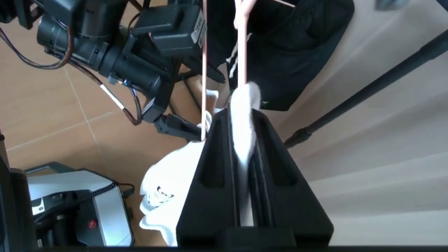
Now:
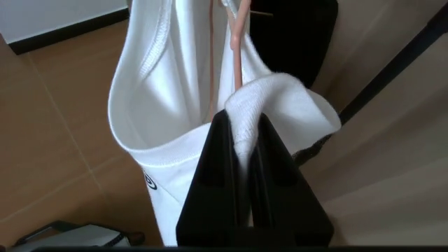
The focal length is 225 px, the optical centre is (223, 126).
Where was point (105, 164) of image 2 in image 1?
[102, 116]
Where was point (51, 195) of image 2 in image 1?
[46, 138]
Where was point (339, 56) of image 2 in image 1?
[344, 55]
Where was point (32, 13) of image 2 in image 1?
out of view
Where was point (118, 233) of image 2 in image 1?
[111, 182]
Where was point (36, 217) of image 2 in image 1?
[30, 155]
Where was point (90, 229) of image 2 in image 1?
[85, 174]
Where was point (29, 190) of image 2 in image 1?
[25, 129]
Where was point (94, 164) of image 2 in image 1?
[91, 115]
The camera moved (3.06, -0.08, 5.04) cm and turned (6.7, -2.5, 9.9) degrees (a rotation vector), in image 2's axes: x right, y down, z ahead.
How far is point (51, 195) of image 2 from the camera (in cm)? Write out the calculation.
Match in image 1: (46, 138)
Lens distortion: small
With the camera's turn undone = (46, 138) rotated by (-6.7, 2.5, -9.9) degrees = (65, 193)
Shift in x = 65 - 51 = 14 px
Pixels from centre = 65 - 223 = -158 px
Depth = (focal length * move right - pixels from centre * move ahead) / shift = (225 * 3.06 - (-158) * 5.04) / 14 = (688.5 - (-796.32)) / 14 = 1484.82 / 14 = 106.1 cm
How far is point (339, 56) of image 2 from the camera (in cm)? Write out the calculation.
Match in image 1: (344, 55)
Lens distortion: small
With the camera's turn undone = (344, 55) rotated by (-6.7, 2.5, -9.9) degrees = (341, 62)
Shift in y = 62 - 56 = 6 px, too small to triangulate
Depth ~ 63.2 cm
